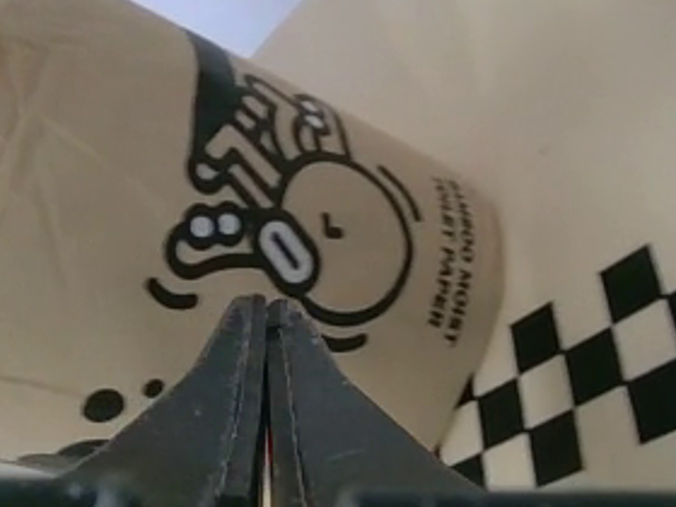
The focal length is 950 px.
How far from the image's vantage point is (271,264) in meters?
0.177

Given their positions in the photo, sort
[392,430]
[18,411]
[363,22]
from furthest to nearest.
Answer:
[363,22]
[18,411]
[392,430]

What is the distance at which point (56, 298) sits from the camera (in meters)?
0.154

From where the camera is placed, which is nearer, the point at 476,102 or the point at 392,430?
the point at 392,430

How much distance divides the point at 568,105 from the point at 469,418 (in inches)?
2.93

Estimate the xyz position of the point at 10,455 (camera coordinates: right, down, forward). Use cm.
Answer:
(-5.8, 3.6, 16.5)

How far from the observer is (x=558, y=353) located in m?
0.196

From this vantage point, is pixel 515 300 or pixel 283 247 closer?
pixel 283 247

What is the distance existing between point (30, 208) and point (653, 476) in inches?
4.53

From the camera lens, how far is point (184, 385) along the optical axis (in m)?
0.107

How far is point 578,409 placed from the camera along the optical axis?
18.7cm

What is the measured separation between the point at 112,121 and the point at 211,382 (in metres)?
0.070

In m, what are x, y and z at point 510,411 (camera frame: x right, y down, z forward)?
(0.036, 0.033, 0.202)

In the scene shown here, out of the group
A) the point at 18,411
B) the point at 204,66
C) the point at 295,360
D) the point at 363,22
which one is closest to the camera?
the point at 295,360

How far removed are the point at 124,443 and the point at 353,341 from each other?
0.100 m

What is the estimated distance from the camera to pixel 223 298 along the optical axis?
17.1 cm

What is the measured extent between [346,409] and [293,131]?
3.85 inches

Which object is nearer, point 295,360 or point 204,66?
point 295,360

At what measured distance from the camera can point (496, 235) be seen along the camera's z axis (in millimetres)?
219

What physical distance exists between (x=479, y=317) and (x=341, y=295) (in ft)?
0.125

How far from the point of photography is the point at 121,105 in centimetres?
16.4

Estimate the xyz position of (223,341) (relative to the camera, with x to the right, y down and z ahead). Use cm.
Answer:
(-1.5, 1.2, 12.5)

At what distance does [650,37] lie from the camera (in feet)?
0.666
